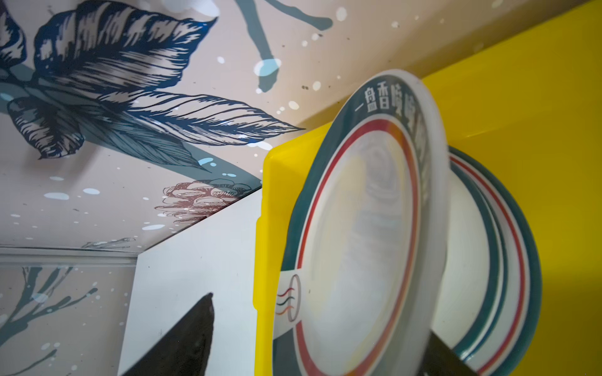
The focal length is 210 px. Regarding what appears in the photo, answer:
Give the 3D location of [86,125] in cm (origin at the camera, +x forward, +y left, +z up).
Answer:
(26.7, 27.0, 7.0)

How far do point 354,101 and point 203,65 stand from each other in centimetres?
17.0

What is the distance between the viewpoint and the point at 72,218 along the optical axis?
1.528ft

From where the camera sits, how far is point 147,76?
22.3cm

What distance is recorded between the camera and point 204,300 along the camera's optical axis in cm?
8.9

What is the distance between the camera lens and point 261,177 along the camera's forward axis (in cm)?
41.0

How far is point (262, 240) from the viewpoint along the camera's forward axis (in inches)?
9.15

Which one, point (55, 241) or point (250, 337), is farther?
point (55, 241)

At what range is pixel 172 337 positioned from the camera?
6.8 centimetres

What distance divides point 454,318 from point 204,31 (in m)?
0.29

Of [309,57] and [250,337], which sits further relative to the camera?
[250,337]

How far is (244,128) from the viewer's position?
0.30 m

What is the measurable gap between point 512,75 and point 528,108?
2.33 inches

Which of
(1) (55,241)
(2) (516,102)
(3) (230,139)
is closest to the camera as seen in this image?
(2) (516,102)

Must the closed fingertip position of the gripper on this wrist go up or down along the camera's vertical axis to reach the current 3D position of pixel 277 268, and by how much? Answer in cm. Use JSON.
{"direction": "down", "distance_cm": 3.4}

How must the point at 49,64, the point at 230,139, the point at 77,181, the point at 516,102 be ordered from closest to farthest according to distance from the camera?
1. the point at 516,102
2. the point at 49,64
3. the point at 230,139
4. the point at 77,181

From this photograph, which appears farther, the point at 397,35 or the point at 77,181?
the point at 77,181

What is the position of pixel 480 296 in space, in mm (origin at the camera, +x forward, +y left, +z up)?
(138, -118, -68)

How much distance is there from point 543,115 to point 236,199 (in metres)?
0.47

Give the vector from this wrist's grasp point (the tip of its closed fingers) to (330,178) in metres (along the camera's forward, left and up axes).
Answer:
(0.080, -0.026, 0.055)

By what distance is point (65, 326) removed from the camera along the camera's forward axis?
0.58 meters

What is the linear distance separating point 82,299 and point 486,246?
938mm

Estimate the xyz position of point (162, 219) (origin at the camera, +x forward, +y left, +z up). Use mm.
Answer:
(525, 342, -80)

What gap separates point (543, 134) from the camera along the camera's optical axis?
184mm

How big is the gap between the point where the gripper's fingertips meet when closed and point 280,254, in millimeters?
146

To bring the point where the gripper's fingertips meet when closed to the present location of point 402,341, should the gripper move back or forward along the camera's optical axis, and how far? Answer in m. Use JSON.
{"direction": "back", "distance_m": 0.036}

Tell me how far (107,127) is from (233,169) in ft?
0.57
